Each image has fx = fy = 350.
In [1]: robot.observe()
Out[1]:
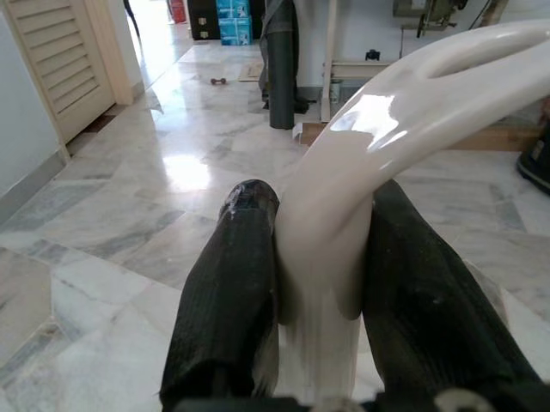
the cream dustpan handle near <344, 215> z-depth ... 61 mm
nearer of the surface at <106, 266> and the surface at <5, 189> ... the surface at <106, 266>
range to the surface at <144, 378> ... 760 mm
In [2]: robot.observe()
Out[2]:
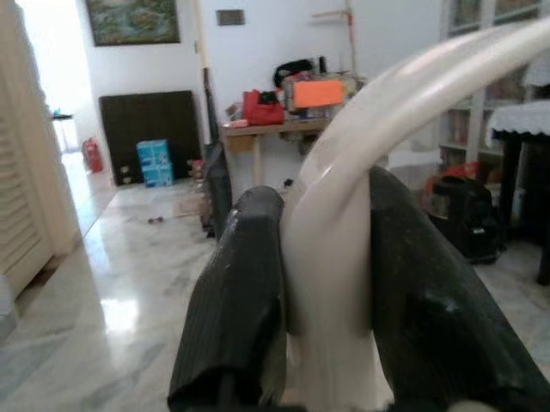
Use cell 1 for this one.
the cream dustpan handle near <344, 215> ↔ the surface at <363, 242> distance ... 11 mm
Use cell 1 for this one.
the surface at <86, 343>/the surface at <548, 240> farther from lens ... the surface at <548, 240>
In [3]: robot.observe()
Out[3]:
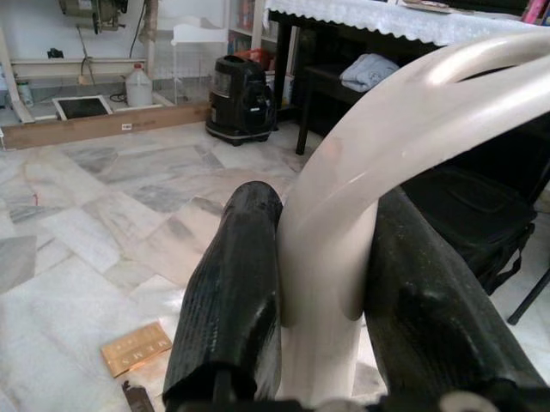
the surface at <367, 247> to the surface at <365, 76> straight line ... 1432 mm
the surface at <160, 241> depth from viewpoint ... 1120 mm
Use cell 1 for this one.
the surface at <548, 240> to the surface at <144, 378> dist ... 1202 mm
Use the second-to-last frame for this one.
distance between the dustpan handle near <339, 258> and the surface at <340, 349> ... 24 mm
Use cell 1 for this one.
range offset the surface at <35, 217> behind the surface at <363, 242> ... 1131 mm
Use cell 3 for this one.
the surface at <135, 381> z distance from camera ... 741 mm
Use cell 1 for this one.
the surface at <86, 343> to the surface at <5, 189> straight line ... 704 mm
